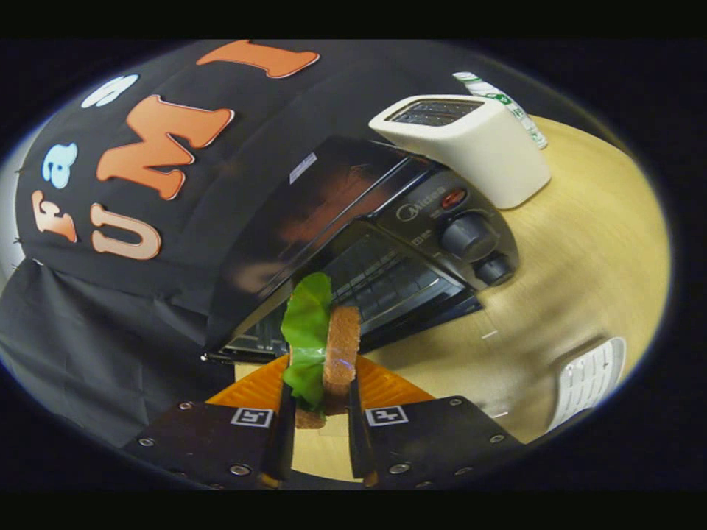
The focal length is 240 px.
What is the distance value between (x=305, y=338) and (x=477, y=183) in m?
0.228

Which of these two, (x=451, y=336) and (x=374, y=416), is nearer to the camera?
(x=374, y=416)

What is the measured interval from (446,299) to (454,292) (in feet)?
0.037

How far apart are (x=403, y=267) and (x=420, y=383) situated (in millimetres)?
153

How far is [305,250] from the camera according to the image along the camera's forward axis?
148 millimetres

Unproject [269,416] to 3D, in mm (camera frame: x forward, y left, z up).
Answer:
(66, 28, -62)

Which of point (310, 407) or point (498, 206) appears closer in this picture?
point (310, 407)

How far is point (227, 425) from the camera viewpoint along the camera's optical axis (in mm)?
55

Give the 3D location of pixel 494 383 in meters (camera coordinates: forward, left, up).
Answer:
(0.176, -0.142, -0.127)

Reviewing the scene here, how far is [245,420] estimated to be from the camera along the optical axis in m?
0.061

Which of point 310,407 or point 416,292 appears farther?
point 416,292

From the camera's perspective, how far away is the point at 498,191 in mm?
211

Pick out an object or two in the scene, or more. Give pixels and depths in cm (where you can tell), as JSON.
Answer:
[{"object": "black toaster oven", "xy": [357, 220], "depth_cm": 12.2}, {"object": "orange plate", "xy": [390, 386], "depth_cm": 9.7}, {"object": "sandwich", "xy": [342, 352], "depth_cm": 11.0}, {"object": "white pop-up toaster", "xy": [468, 140], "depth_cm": 16.2}, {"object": "wooden table", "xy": [578, 257]}, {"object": "green lettuce leaf", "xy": [306, 331], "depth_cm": 11.8}]

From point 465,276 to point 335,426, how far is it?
296mm

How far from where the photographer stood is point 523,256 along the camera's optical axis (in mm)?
201

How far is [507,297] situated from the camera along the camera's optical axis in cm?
20.3

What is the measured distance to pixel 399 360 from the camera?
0.836 ft

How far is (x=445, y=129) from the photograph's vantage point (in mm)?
167
